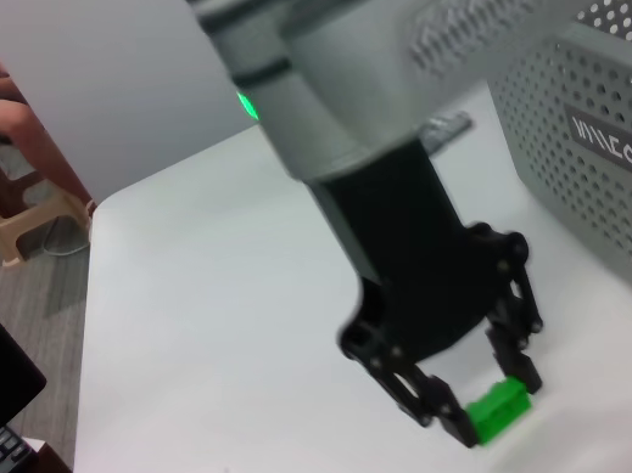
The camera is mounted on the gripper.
(1) How wide should I open the fingers to get around the small green block @ (502, 409)?
Solution: 17 mm
(2) what length is the small green block @ (502, 409)
Solution: 29 mm
